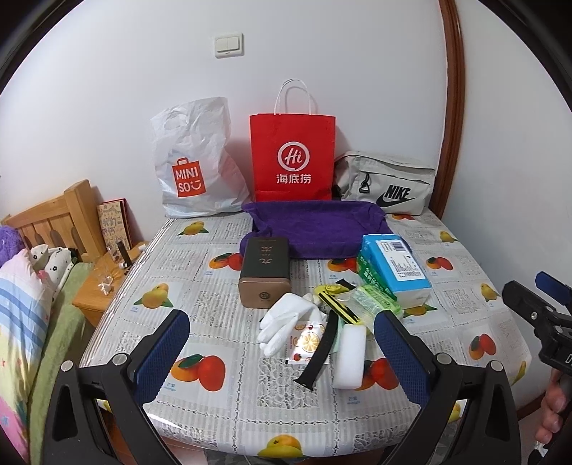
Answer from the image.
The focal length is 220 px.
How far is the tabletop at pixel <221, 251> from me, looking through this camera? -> 47.7cm.
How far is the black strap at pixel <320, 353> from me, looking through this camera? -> 25.3cm.
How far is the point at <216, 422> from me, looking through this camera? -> 18.6cm.
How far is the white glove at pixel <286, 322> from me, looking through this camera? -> 27.2cm.
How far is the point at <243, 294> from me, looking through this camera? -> 33.3cm.
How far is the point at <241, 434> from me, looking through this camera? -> 17.5cm.
